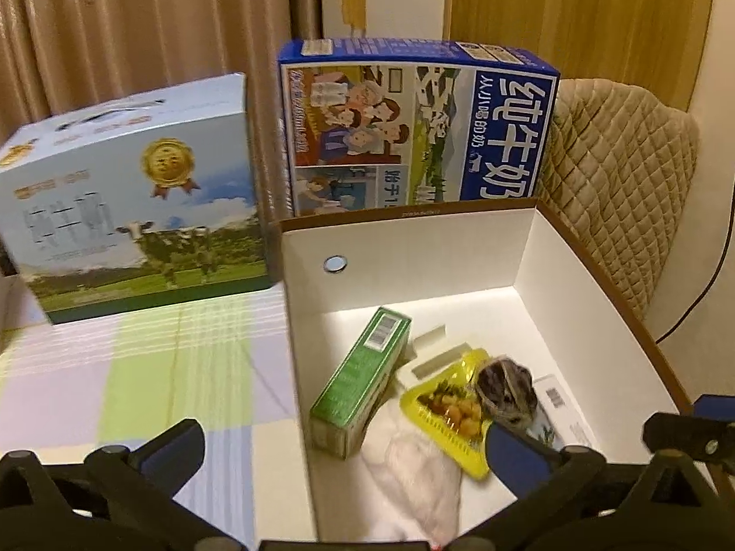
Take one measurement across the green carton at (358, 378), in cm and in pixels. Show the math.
Physical size: about 12.5 cm
Edges: (324, 450), (391, 309)
Size in pixels = sqrt((391 - 324)^2 + (450 - 309)^2) = 156 px
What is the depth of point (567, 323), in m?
0.360
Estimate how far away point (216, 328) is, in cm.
42.5
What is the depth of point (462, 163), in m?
0.429
